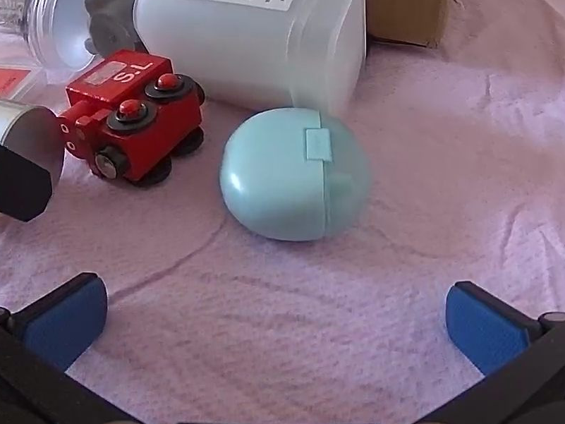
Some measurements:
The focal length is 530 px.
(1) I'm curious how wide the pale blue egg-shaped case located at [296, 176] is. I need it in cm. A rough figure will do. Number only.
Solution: 5
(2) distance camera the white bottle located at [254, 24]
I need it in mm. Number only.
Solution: 179
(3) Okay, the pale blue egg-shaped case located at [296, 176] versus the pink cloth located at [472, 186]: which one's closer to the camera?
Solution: pale blue egg-shaped case
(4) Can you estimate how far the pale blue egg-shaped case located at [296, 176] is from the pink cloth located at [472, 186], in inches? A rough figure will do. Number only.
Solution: 3
